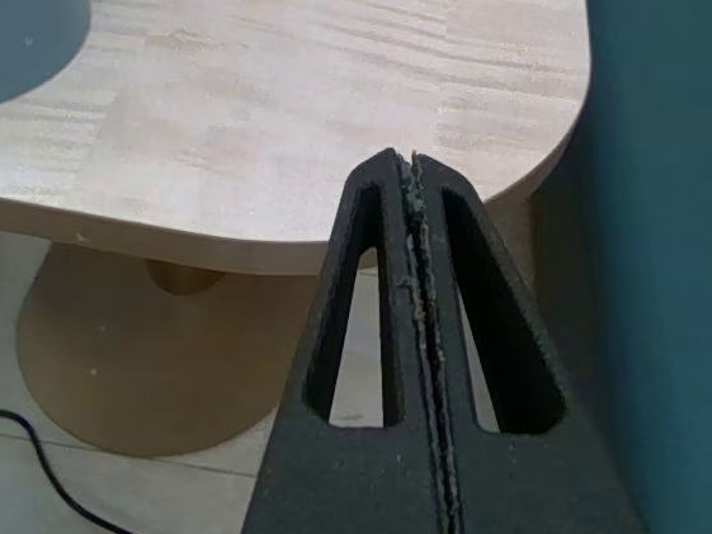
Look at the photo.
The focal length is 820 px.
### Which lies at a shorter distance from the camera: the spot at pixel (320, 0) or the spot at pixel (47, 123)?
spot at pixel (47, 123)

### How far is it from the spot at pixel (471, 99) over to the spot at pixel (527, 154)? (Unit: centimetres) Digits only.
3.4

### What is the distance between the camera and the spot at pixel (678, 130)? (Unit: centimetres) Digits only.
78.0

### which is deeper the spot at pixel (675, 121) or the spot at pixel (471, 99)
spot at pixel (675, 121)

